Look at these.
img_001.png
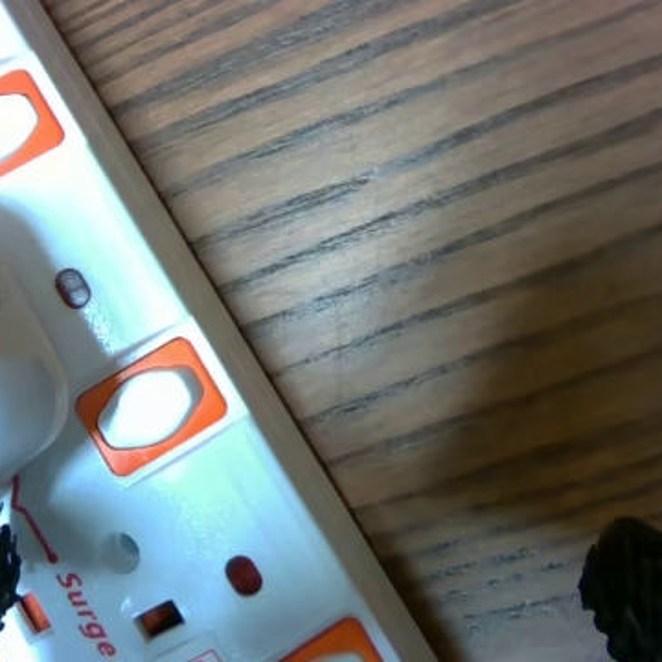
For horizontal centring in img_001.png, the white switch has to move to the right.
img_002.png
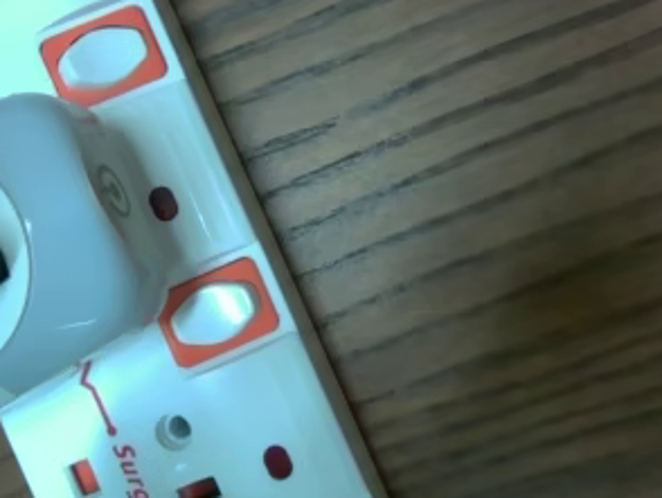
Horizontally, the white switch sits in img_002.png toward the left.
